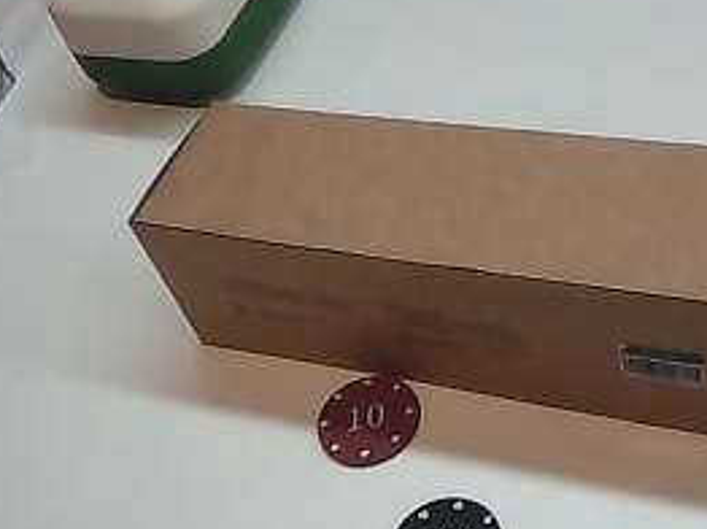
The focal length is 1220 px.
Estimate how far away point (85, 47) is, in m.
0.565
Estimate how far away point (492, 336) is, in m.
0.409
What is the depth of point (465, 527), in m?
0.409
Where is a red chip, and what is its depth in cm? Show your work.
Location: (371, 419)
Opposite edges: (333, 456), (405, 383)
Span in pixels = √((405 − 333)² + (456 − 383)²) = 103 px
Actual span ≈ 3.8 cm
Distance = focal length × actual span ÷ span in pixels = 1220 × 3.8 ÷ 103 = 45.0 cm
